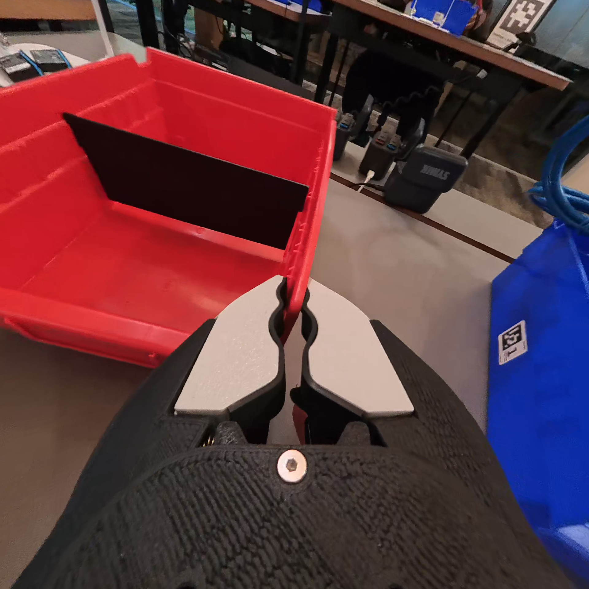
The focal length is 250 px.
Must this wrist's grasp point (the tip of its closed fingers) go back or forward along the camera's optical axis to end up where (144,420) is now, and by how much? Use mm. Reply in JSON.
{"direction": "back", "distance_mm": 83}

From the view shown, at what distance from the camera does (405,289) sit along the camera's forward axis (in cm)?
28.7

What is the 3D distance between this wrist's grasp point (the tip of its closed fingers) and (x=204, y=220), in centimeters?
14.1

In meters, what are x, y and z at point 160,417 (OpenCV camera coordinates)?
(-0.034, 0.031, 0.062)

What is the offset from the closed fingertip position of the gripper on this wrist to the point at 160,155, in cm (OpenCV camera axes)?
(-10.5, -10.2, 5.0)

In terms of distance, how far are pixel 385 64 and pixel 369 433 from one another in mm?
1919

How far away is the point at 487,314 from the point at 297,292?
0.956 ft

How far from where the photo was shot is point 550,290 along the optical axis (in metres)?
0.217

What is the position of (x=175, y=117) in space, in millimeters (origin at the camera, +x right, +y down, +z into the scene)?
(-138, -205, 286)

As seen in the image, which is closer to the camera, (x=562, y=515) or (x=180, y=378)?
(x=180, y=378)

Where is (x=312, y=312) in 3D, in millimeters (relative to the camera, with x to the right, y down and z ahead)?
(7, 7, 99)

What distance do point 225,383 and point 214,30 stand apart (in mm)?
3137

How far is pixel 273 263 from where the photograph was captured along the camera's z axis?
0.816 ft

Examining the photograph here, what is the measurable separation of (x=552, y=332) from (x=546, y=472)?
0.339ft

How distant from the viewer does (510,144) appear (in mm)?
2995

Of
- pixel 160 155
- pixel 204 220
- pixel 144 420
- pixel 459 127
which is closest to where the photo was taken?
pixel 144 420

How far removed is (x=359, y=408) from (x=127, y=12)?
14.939 ft

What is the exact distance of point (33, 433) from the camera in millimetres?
142

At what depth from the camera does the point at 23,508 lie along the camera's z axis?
0.124 m

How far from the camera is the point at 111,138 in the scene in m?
0.191

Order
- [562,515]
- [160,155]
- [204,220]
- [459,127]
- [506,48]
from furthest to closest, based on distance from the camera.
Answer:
[459,127], [506,48], [204,220], [160,155], [562,515]

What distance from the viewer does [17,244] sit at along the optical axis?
17.3cm

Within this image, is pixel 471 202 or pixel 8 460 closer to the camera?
pixel 8 460

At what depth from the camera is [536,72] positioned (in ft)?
3.327

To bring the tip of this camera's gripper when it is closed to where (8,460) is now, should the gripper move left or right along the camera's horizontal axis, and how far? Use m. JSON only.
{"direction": "left", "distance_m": 0.153}

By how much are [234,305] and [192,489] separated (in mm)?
65

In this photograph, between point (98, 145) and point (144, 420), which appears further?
point (98, 145)
